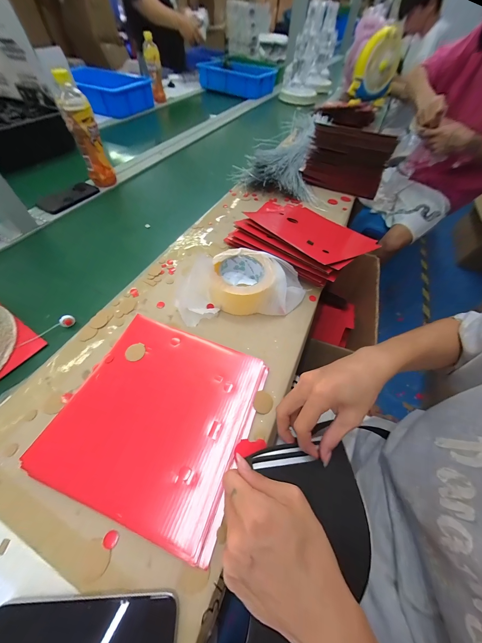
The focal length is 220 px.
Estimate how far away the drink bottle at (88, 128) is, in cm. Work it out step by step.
Edges: (56, 67), (110, 186)
True span ≈ 33.1 cm
Span in pixels = sqrt((110 - 56)^2 + (186 - 67)^2) = 131 px
Distance from the camera = focal length * true span / span in pixels = 220 * 33.1 / 131 = 55.6 cm
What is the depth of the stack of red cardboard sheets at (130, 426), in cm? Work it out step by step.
Edges: (21, 457), (211, 561)
True span ≈ 28.6 cm
Span in pixels = sqrt((211 - 21)^2 + (561 - 457)^2) = 217 px
Distance from the camera = focal length * true span / span in pixels = 220 * 28.6 / 217 = 29.0 cm
